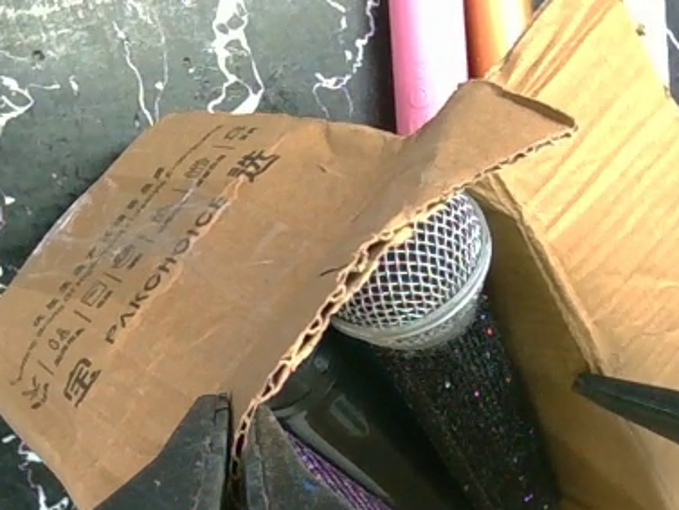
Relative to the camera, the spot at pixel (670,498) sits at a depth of 0.31 m.
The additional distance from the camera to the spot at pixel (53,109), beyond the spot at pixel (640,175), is 0.08 m.
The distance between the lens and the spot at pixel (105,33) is 0.33 m.
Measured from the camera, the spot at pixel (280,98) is 0.37 m away.
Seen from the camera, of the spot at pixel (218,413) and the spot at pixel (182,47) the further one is the spot at pixel (182,47).
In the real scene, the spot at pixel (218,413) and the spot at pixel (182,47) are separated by 0.25 m, point to point.
